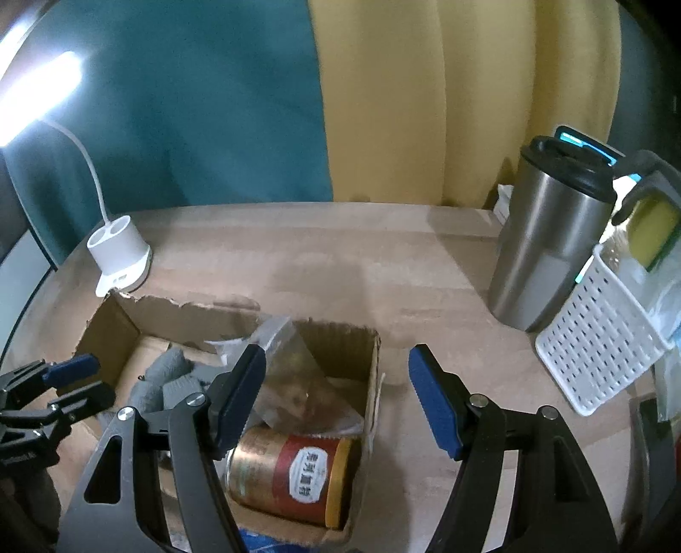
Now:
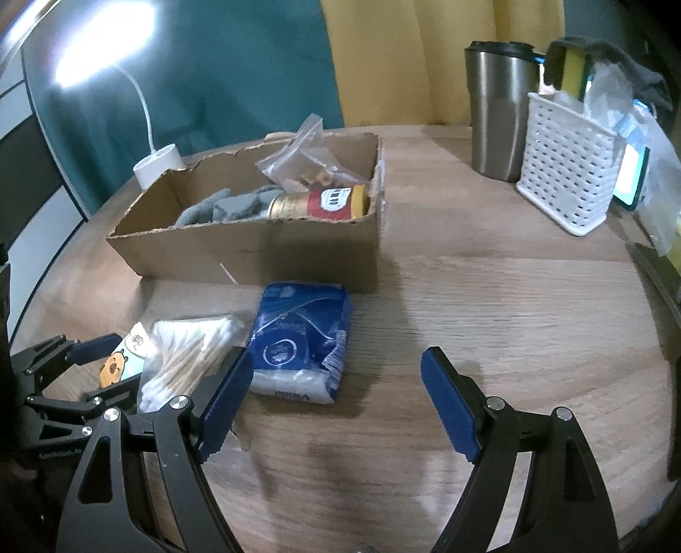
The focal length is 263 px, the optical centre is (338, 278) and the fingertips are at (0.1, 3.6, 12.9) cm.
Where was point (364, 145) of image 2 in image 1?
[355, 340]
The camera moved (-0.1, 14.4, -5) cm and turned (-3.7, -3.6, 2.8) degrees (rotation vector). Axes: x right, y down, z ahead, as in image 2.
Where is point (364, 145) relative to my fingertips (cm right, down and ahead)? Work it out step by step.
In image 1: (355, 340)
Lens distortion: too large to triangulate
Depth by eye ≈ 20.9 cm
Right of the camera ≈ 2.3 cm
Down from the camera ≈ -11.7 cm
Offset = (right, down, depth) - fingertips = (2.3, -11.7, 20.9) - (0.1, 3.6, 12.9) = (2.2, -15.3, 8.0) cm
Between the fingers? no
